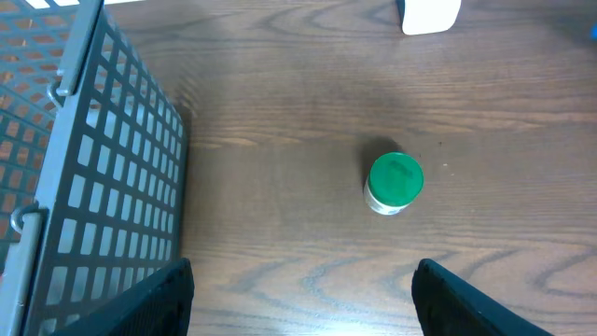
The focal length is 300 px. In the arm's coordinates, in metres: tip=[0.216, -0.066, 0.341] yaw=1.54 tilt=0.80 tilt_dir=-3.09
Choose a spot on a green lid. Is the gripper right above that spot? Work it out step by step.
Green lid: at (396, 178)
Where the gripper would land: (319, 277)
Error right in the picture ~ 0.098 m
Error up in the picture ~ 0.115 m
Picture right, in the arm's axes = (cos(yaw), sin(yaw)) = (cos(1.54), sin(1.54)) = (0.031, 1.000)
Picture up, in the arm's axes = (-sin(yaw), cos(yaw)) = (-1.000, 0.031)
Move = error right * picture right + error up * picture up = 0.098 * (0.031, 1.000) + 0.115 * (-1.000, 0.031) = (-0.112, 0.102) m
New position = tip + move = (0.216, -0.066) + (-0.112, 0.102) = (0.104, 0.036) m
Distance to move = sqrt((-0.112)**2 + 0.102**2) = 0.151 m
Lined up (within 0.02 m)? 0.151 >= 0.02, so no
